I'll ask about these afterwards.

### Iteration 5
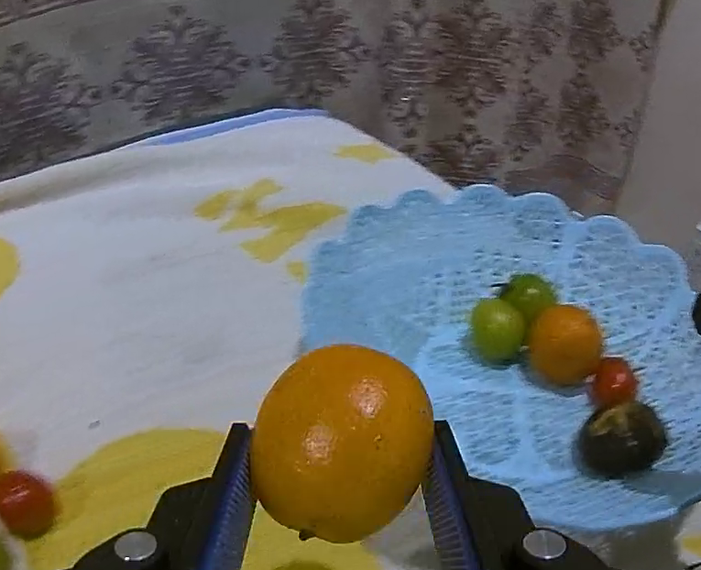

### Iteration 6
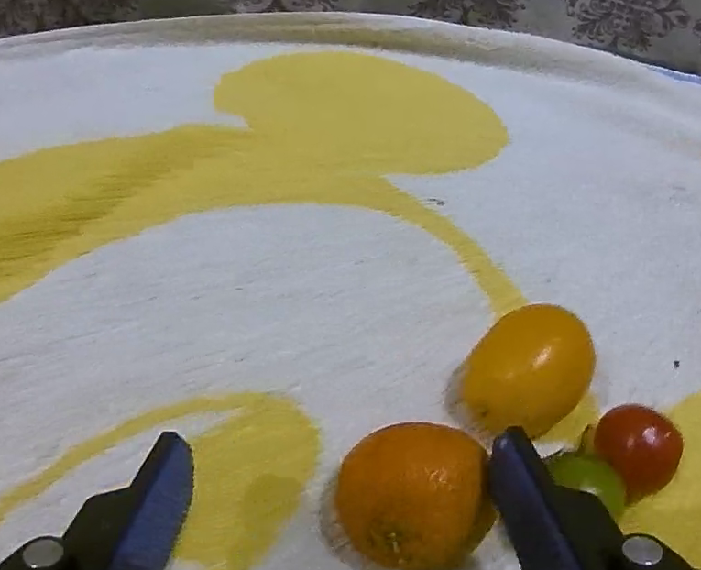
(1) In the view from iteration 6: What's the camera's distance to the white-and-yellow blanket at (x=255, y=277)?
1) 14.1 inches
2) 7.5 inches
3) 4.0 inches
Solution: 2
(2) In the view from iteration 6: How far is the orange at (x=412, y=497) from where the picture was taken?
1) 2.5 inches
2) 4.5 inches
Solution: 2
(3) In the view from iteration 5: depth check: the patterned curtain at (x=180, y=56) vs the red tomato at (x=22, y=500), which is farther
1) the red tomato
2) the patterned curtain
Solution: 2
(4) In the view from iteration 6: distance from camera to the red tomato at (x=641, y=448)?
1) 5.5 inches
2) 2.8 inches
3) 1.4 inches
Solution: 1
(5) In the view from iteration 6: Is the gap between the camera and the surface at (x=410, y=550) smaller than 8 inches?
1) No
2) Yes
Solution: 2
